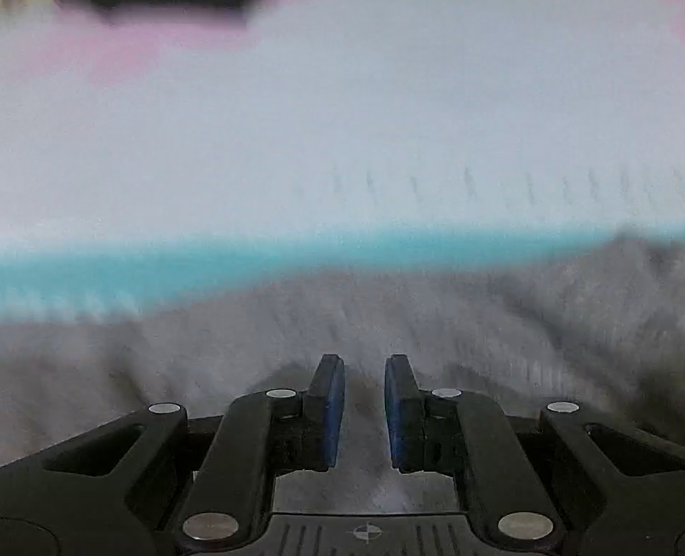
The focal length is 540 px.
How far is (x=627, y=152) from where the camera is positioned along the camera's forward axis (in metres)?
0.303

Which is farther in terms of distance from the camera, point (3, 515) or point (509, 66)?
point (509, 66)

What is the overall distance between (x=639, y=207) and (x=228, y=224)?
239mm

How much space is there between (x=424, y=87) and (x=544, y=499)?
12.96 inches

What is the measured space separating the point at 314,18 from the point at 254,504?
0.425 metres

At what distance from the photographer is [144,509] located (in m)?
0.070

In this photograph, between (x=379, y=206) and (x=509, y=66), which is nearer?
(x=379, y=206)

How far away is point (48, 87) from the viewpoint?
39.8 cm

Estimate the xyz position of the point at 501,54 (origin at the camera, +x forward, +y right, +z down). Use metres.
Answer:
(0.368, 0.119, -0.168)

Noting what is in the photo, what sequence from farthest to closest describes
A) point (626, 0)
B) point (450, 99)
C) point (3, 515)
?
point (626, 0), point (450, 99), point (3, 515)

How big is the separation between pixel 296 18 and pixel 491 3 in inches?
6.73

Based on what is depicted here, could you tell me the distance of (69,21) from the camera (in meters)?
0.466

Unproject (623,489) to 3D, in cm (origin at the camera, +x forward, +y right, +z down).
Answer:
(6.3, 3.9, 3.0)

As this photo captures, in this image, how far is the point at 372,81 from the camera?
358 millimetres

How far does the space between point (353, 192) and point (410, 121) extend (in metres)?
0.070

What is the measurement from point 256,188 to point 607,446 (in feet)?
0.863

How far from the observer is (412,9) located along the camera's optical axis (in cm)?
41.2

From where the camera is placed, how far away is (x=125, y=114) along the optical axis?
36.2 centimetres

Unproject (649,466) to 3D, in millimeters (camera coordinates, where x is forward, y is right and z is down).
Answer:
(73, 49, 31)

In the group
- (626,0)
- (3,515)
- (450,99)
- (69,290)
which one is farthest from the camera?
(626,0)

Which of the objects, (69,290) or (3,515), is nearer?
(3,515)

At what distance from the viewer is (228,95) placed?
36.2 centimetres

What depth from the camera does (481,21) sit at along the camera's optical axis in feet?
1.300
